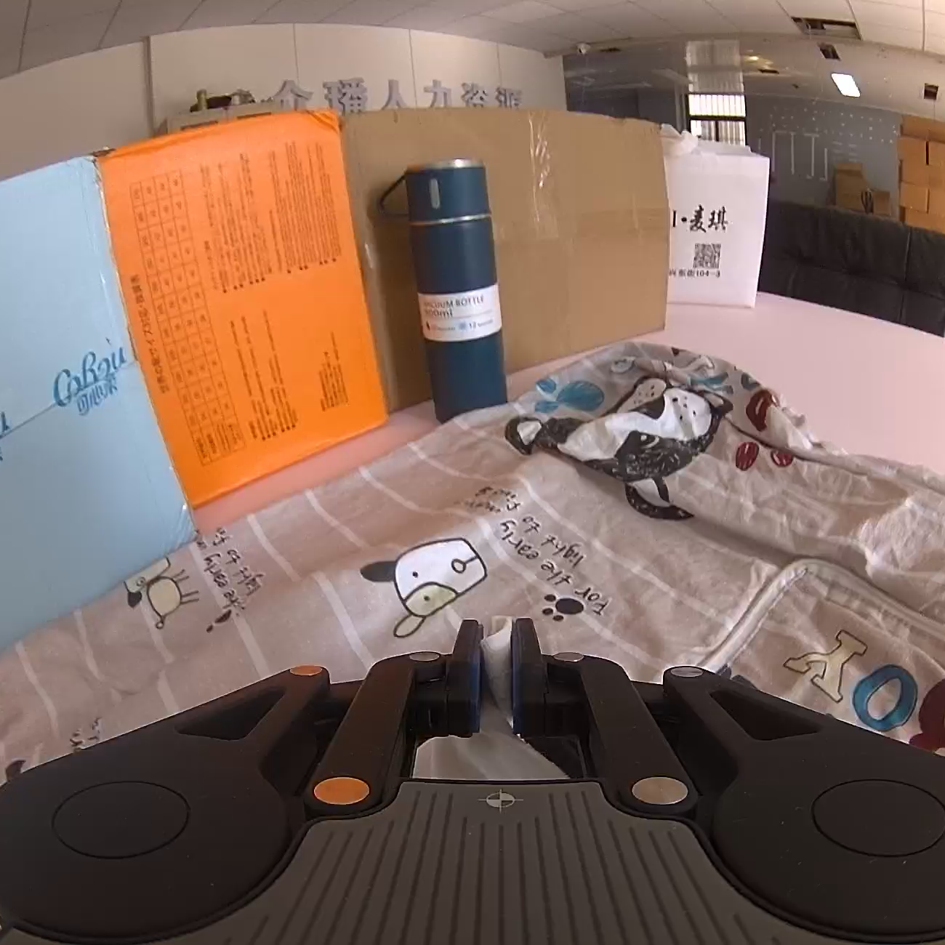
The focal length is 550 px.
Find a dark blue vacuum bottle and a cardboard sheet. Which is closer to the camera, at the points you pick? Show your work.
Dark blue vacuum bottle: at (456, 290), depth: about 38.8 cm
Cardboard sheet: at (573, 240), depth: about 52.0 cm
Depths: 38.8 < 52.0
Closer to the camera: dark blue vacuum bottle
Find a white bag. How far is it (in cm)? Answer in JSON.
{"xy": [714, 232], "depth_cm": 68.1}
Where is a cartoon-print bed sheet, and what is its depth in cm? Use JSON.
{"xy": [573, 552], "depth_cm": 29.0}
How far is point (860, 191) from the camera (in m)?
4.09
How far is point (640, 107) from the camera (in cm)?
462.8
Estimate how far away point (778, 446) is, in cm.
32.0
